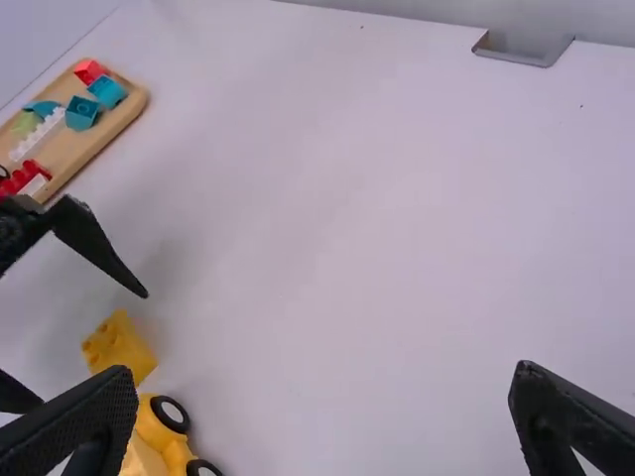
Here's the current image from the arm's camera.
What's the distance between the gripper's fingertips and the black wheel at pixel x=169, y=411? Measure in cm. Answer in JSON.
Answer:
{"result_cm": 17.3}
